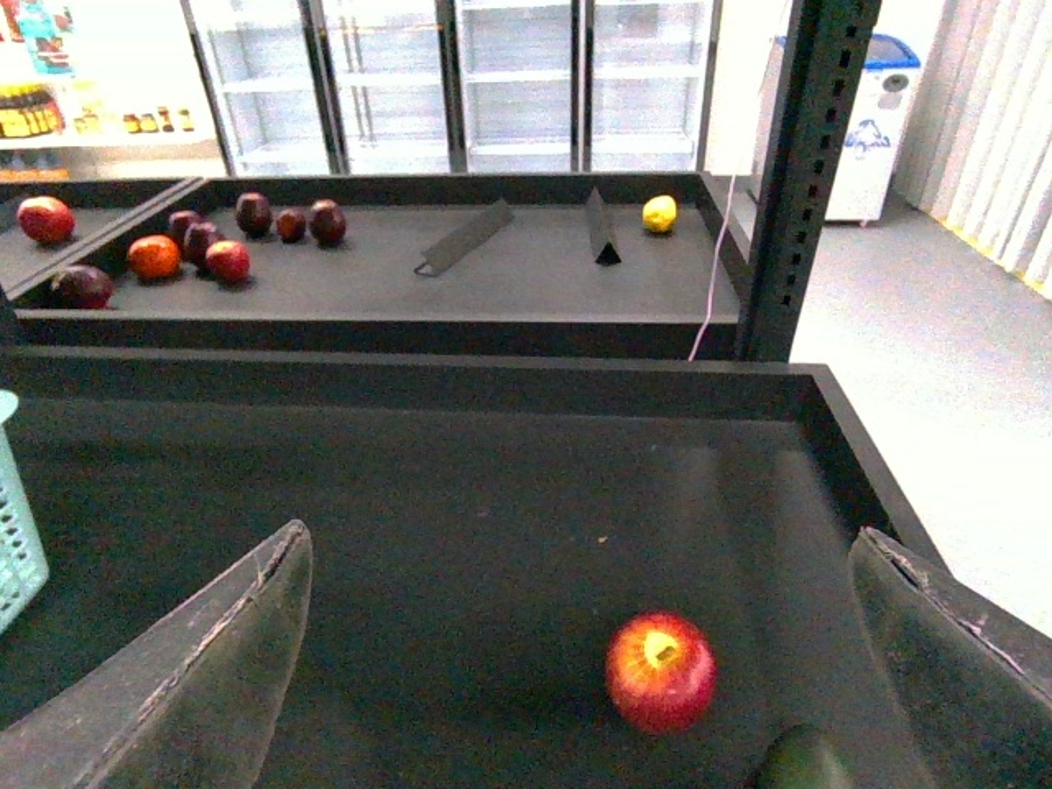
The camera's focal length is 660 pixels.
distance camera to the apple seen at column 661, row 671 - 18.0 inches
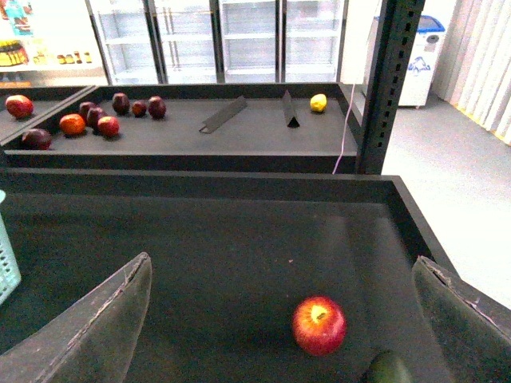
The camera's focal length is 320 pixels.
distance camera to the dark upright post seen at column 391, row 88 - 26.4 inches
